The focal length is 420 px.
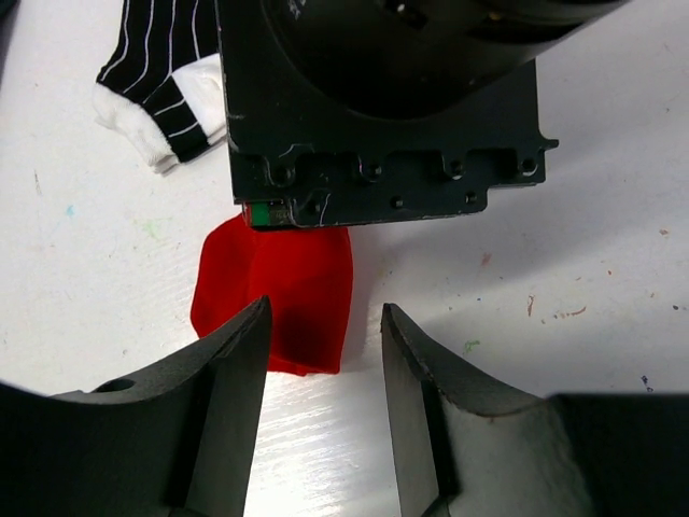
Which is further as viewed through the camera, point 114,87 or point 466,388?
point 114,87

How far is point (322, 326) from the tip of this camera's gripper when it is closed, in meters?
0.03

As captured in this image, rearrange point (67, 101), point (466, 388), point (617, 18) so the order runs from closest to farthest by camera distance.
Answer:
1. point (466, 388)
2. point (617, 18)
3. point (67, 101)

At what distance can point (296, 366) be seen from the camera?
17.9cm

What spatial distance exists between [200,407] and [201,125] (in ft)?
0.60

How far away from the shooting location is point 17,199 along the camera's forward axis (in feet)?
0.83

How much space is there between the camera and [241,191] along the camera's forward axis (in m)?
0.09

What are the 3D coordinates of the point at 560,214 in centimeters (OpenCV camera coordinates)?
(9.7, -2.1, 18.6)

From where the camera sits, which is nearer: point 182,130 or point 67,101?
point 182,130

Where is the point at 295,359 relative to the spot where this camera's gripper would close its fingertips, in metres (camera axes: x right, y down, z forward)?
(-0.014, 0.023, 0.026)

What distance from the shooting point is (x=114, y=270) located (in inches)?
9.02

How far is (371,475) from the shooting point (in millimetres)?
181

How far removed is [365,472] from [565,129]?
179 mm

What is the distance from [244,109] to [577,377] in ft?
0.54

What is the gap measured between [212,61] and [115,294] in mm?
138

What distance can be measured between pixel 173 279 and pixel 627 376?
0.21m

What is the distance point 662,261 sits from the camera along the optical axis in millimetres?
174

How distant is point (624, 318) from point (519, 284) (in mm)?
43

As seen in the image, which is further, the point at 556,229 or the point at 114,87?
the point at 114,87

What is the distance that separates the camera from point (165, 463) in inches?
2.46

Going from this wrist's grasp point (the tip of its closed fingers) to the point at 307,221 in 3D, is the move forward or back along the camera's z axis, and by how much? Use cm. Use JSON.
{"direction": "back", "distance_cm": 5.5}

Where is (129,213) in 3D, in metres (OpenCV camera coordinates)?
(-0.119, -0.027, 0.235)

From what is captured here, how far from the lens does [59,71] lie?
26.8cm

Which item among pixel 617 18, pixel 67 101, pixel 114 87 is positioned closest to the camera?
pixel 617 18

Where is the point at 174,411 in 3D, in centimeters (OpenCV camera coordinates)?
(-2.6, 2.3, 6.5)

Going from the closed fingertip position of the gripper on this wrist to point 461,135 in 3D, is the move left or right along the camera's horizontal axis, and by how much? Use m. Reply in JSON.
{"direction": "right", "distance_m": 0.033}

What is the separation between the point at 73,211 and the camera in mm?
243
